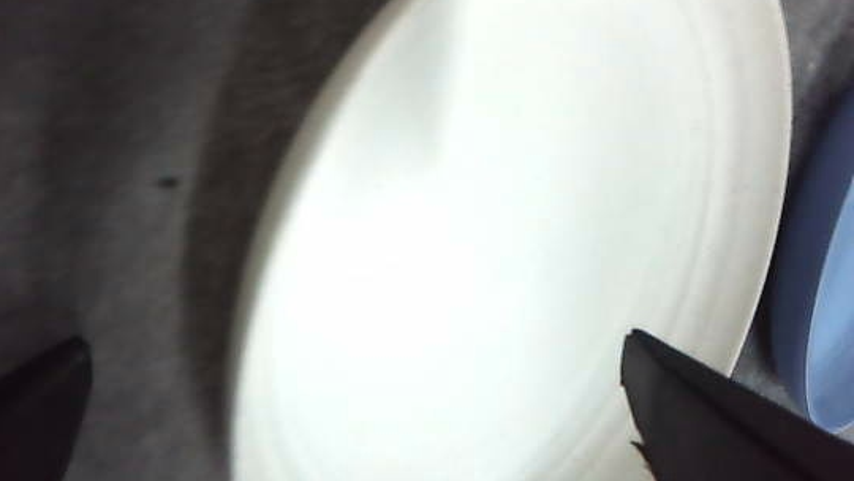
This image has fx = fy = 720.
The distance from the camera to the white plate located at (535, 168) is 19.6 cm.
Relative to my fingers, the white plate is on my right.
Measured in the wrist cam image, the white plate's vertical distance from the end effector's aim line is 0.5 cm up.
